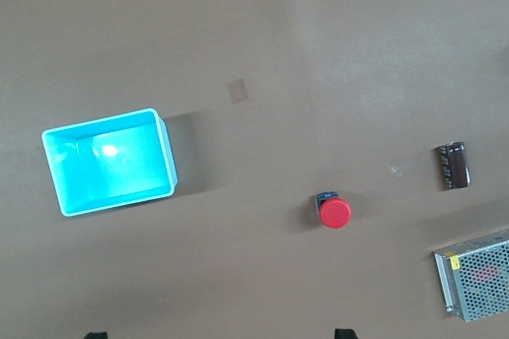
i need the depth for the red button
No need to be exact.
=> 48 centimeters
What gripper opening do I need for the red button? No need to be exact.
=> 4 centimeters
